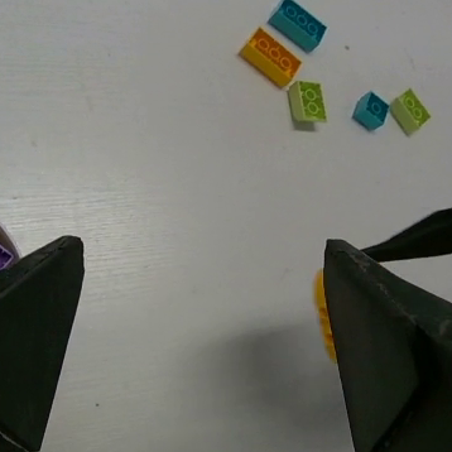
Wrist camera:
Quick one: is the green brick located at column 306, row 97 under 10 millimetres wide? No.
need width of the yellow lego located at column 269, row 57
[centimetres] Approximately 3.8 centimetres.
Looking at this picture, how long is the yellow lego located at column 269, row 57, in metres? Approximately 0.065 metres.
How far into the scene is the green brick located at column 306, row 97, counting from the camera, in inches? Approximately 21.5 inches.
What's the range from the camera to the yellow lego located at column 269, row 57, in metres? Approximately 0.543 metres.
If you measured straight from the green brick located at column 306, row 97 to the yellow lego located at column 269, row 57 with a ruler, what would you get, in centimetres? Approximately 6.0 centimetres.
